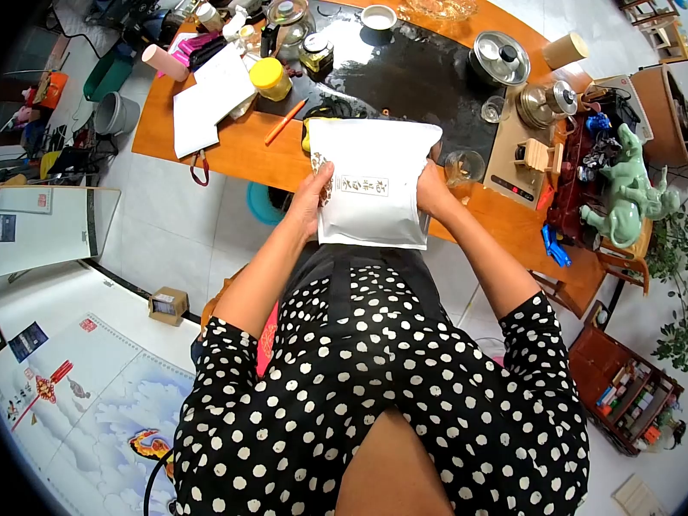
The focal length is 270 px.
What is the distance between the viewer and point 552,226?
1.843 feet

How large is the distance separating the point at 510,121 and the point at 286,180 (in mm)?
603

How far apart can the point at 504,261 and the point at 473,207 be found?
33.0cm

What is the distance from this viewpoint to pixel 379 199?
384 millimetres

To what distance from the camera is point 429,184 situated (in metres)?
0.350

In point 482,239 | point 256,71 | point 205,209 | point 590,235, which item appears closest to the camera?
point 482,239

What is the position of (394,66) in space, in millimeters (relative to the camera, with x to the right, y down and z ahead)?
(113, -470, 518)

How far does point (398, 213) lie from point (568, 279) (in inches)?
30.91

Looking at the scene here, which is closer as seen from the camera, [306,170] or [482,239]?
[482,239]

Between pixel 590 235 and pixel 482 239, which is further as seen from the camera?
pixel 590 235

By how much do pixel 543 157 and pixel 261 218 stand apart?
1.120 meters

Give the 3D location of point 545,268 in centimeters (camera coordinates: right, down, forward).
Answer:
(63.7, 4.4, 66.3)

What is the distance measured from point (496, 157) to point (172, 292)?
172.7cm

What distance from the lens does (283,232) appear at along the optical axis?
1.407 ft

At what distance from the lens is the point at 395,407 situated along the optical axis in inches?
8.81

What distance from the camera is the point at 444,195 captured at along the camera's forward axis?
13.68 inches

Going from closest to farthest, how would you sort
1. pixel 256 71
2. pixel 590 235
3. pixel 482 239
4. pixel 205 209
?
pixel 482 239 → pixel 256 71 → pixel 590 235 → pixel 205 209

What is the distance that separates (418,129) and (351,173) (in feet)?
0.415

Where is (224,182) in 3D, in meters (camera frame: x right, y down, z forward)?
(-0.675, -0.406, 1.327)

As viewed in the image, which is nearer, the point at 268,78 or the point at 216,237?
the point at 268,78

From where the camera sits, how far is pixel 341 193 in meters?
0.434

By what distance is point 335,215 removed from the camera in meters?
0.463

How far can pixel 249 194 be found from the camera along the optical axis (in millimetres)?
1092
